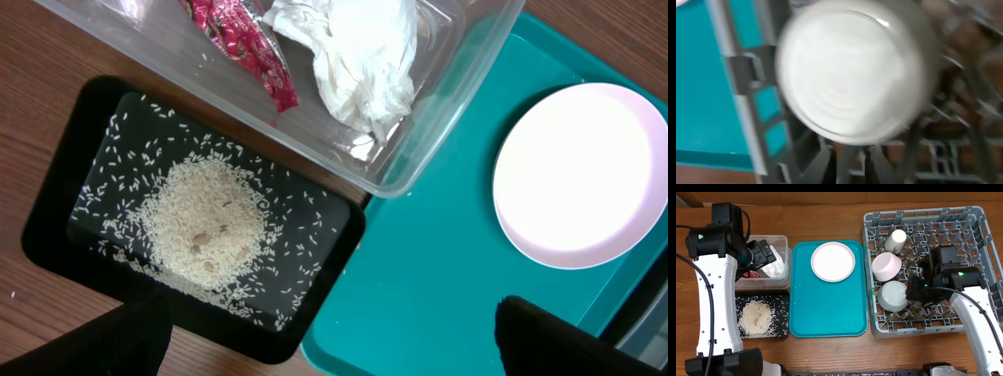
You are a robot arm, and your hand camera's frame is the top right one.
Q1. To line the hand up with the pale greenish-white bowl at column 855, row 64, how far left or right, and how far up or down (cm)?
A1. 0.4 cm to the right, 1.2 cm up

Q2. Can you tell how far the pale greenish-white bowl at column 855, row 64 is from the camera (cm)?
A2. around 15.0 cm

